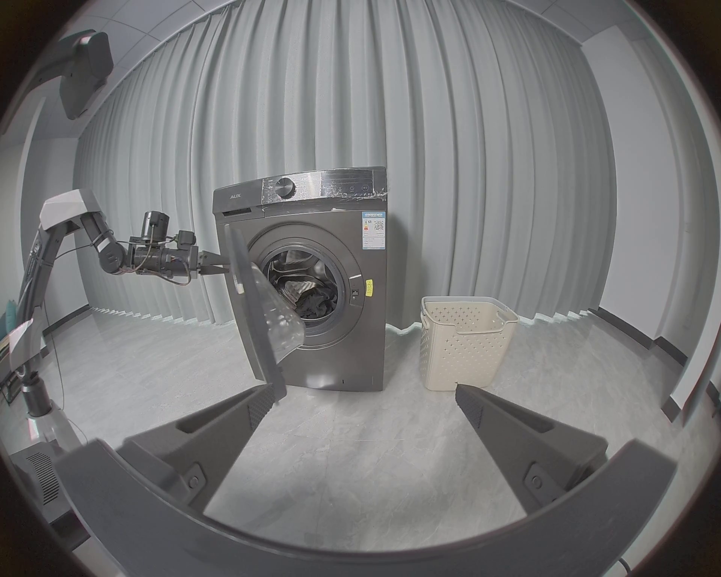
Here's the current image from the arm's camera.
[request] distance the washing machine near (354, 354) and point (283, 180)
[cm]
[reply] 63.0 centimetres
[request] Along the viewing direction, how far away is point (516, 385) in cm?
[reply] 70.6 centimetres
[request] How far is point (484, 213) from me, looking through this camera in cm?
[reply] 101.9 centimetres
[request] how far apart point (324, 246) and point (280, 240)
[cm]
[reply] 14.6 centimetres
